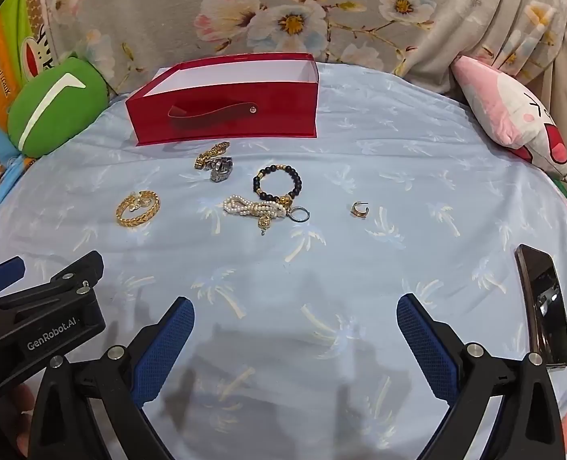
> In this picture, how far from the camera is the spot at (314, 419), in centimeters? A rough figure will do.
about 13 centimeters
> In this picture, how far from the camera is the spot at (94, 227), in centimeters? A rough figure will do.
about 25 centimeters
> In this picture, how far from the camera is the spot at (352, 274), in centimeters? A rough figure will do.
about 21 centimeters
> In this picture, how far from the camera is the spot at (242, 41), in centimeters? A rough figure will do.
about 53 centimeters
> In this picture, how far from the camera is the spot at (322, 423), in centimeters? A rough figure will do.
about 13 centimeters
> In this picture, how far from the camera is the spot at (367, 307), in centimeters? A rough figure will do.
about 19 centimeters
